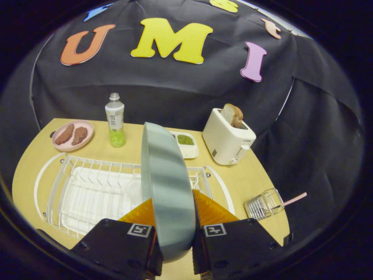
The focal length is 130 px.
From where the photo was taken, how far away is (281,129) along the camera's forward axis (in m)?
0.746

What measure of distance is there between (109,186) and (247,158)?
0.621 metres

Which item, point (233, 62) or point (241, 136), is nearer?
point (241, 136)

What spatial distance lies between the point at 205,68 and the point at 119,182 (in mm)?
666

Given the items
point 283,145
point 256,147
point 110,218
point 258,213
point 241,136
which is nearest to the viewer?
point 110,218

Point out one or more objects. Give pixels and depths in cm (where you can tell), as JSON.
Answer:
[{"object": "white wire dish rack", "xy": [92, 190]}, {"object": "wooden table", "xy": [239, 179], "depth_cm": 45.4}, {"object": "small wire basket", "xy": [263, 203]}, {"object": "spoon", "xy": [293, 200]}, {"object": "grey-blue plate", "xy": [165, 182], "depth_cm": 9.2}]

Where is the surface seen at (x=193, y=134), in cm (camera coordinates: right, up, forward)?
(3.4, 3.1, 65.1)

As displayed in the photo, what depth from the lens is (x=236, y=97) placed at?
66.4cm

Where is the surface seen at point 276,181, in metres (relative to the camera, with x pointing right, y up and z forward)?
(0.685, -0.350, 0.702)

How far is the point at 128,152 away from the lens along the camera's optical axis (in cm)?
43.4

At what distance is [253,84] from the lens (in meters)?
0.616

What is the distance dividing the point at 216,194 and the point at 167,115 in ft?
1.677

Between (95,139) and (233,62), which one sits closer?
(95,139)

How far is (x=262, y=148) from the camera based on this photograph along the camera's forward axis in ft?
3.059

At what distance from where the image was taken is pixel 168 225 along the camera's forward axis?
0.217 feet

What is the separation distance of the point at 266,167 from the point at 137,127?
992 mm

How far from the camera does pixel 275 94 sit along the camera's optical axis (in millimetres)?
670

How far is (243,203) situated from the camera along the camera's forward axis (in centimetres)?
34.9
